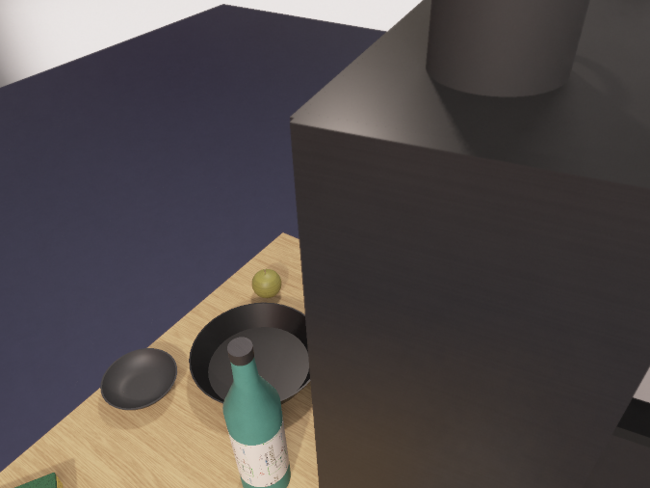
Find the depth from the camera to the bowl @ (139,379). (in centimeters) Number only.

95.8

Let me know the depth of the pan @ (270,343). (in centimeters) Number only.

101.4

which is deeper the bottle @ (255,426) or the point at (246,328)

point at (246,328)

